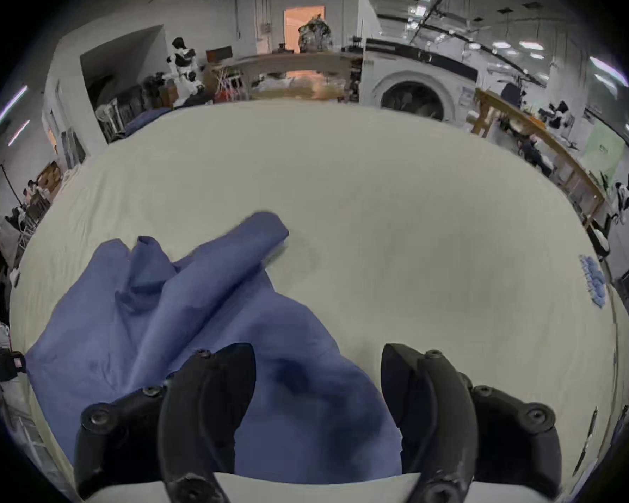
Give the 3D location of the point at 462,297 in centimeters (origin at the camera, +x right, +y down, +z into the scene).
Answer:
(15.5, 4.7, 16.9)

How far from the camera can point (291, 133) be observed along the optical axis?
372 mm

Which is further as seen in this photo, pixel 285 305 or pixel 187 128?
pixel 187 128

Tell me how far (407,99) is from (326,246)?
1.202 metres

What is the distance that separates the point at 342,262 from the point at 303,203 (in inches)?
3.72

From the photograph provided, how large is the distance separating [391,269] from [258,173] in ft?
0.767

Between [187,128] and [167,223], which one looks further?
[187,128]

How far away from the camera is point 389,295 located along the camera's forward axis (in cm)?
17.5

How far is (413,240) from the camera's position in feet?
0.691

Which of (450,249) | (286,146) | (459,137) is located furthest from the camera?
(459,137)

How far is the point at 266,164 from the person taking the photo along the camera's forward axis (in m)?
0.299

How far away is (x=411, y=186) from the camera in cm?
26.9

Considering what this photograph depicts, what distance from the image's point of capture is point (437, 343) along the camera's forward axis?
5.77 inches

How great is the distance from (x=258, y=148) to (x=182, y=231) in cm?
20.9

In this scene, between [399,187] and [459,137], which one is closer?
[399,187]

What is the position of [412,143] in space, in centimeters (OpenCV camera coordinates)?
(21.3, -23.7, 36.3)

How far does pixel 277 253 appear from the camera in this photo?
20.4 centimetres

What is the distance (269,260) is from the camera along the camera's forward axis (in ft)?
0.673

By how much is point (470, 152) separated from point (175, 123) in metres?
0.946

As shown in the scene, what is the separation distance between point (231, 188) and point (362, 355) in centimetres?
26.4

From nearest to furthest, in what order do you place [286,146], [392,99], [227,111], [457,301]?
1. [457,301]
2. [286,146]
3. [227,111]
4. [392,99]

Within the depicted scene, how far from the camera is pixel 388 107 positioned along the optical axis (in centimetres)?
94.3

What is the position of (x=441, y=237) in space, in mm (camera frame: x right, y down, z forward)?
(155, -17, 213)
